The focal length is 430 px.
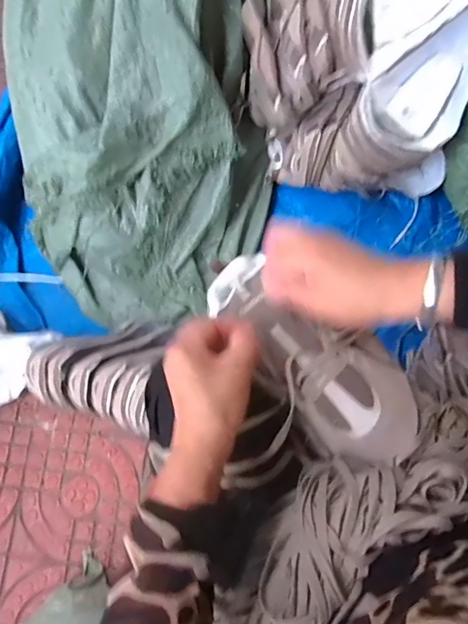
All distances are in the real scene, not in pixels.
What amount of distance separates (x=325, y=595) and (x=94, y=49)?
2.821 ft

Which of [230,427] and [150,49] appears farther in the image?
[150,49]

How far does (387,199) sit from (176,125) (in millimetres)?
505

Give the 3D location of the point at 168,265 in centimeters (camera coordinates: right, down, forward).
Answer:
(-14.5, -10.3, 96.3)

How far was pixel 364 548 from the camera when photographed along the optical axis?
323 millimetres

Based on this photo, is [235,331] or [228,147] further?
[228,147]

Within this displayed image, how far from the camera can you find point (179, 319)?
91.4 centimetres

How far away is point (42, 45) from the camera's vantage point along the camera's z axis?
74.4 cm

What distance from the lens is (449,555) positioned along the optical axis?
311 millimetres

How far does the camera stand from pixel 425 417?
38.9cm

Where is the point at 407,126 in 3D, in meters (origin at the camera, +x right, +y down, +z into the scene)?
(0.333, -0.356, 0.834)

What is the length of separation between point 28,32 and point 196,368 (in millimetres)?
740

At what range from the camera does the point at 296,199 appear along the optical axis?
0.98 meters

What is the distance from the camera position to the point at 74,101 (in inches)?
30.69

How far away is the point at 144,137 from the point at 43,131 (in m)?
0.18

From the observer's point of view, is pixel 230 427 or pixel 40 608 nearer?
pixel 230 427

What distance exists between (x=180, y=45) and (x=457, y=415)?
27.89 inches

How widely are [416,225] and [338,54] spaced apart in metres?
0.38

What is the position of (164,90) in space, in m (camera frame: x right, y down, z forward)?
(-0.124, -0.399, 0.782)

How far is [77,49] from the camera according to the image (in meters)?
0.75

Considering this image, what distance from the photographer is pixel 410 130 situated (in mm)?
832

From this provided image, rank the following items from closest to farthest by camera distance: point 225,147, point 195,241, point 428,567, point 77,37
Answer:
point 428,567 → point 77,37 → point 225,147 → point 195,241

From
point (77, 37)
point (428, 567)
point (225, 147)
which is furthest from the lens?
point (225, 147)
